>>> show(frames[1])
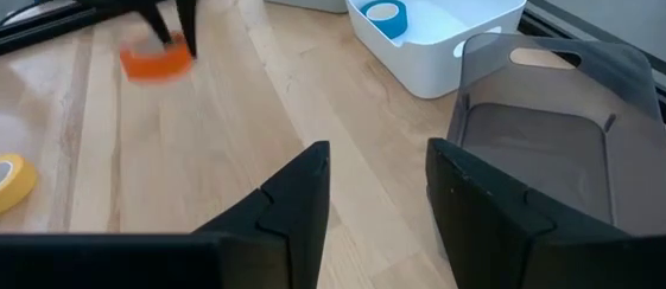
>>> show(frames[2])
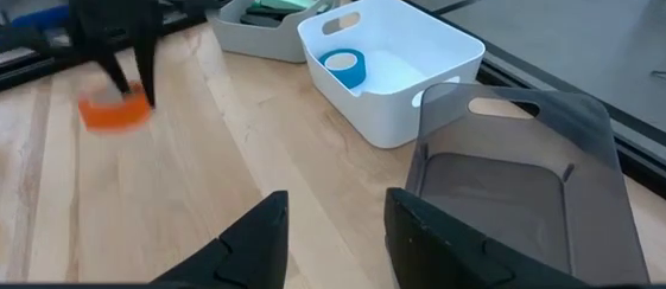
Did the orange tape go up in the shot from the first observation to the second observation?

no

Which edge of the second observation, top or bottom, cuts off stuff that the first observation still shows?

bottom

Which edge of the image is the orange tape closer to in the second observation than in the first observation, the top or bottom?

bottom

